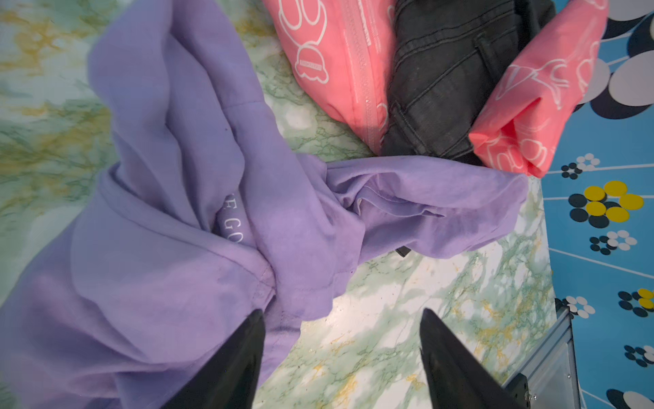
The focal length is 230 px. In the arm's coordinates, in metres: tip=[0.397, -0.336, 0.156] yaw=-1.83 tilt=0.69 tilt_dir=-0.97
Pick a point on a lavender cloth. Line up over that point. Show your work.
Lavender cloth: at (123, 305)
Where the gripper would land: (287, 272)
Offset right in the picture ≈ -0.085 m
Offset up in the picture ≈ -0.003 m
Picture right, in the arm's axes = (cos(yaw), sin(yaw)) = (cos(-1.83), sin(-1.83)) = (-0.256, -0.967)
Picture up, in the arm's axes = (-sin(yaw), cos(yaw)) = (0.967, -0.256)
Move = offset right × picture right + offset up × picture up = -0.085 × (-0.256, -0.967) + (-0.003) × (0.967, -0.256) = (0.019, 0.083) m
New position = tip + move = (0.397, -0.336) + (0.019, 0.083) = (0.416, -0.253) m
Distance to move = √(0.019² + 0.083²) = 0.085 m
Lined up before the move (within 0.02 m)? 0.085 ≥ 0.02, so no
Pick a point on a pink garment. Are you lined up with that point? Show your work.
Pink garment: at (541, 88)
Where the gripper would land: (287, 272)
Offset right in the picture ≈ 0.168 m
Offset up in the picture ≈ 0.125 m
Picture right, in the arm's axes = (cos(yaw), sin(yaw)) = (cos(-1.83), sin(-1.83)) = (-0.256, -0.967)
Picture up, in the arm's axes = (-sin(yaw), cos(yaw)) = (0.967, -0.256)
Move = offset right × picture right + offset up × picture up = 0.168 × (-0.256, -0.967) + 0.125 × (0.967, -0.256) = (0.078, -0.194) m
New position = tip + move = (0.397, -0.336) + (0.078, -0.194) = (0.475, -0.530) m
Distance to move = √(0.078² + (-0.194)²) = 0.209 m
Lined up (within 0.02 m)? 0.209 ≥ 0.02, so no
